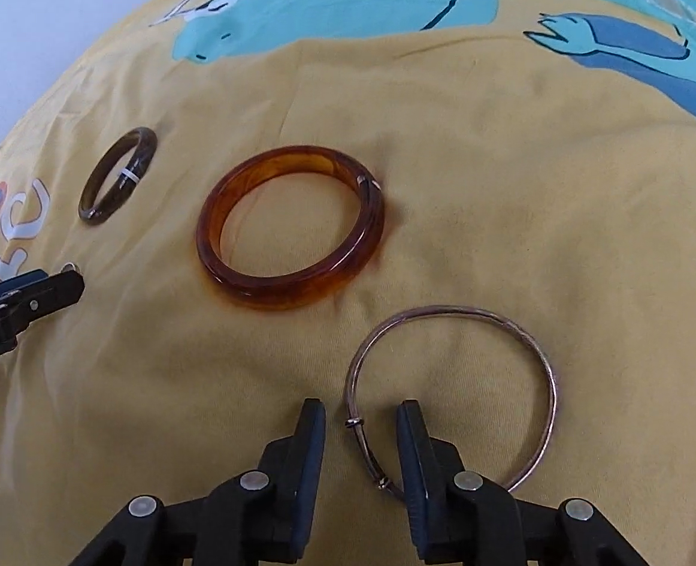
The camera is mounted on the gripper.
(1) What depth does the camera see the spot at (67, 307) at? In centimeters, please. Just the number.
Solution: 16.1
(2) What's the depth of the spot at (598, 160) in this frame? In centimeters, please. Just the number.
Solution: 12.4
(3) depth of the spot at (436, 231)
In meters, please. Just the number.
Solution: 0.129
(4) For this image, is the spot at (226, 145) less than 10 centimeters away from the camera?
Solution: No
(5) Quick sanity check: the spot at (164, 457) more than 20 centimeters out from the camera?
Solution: No
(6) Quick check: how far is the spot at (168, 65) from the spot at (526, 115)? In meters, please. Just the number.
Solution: 0.291
